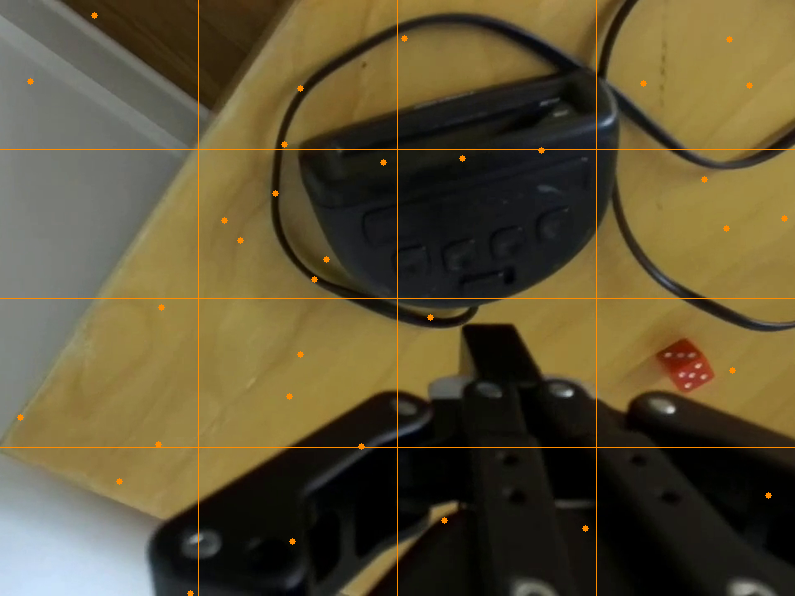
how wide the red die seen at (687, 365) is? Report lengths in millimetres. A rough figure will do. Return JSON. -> {"result_mm": 18}
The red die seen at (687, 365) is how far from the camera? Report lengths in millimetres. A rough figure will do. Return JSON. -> {"result_mm": 258}
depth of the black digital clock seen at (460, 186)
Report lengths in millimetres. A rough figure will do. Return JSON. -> {"result_mm": 181}
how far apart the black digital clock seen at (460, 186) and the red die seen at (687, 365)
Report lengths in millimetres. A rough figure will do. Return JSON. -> {"result_mm": 145}
